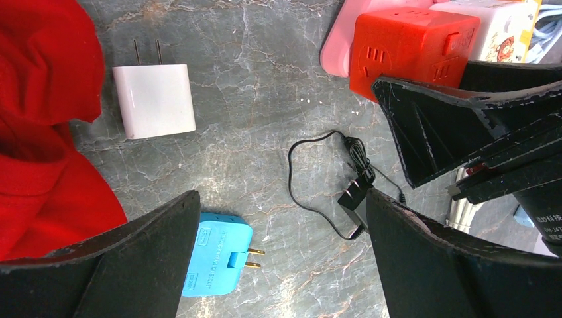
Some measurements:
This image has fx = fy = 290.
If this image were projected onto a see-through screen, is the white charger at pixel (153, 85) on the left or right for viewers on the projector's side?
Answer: Left
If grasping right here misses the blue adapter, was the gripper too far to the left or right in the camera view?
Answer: Right
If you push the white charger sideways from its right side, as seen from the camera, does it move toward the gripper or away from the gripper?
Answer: Away from the gripper
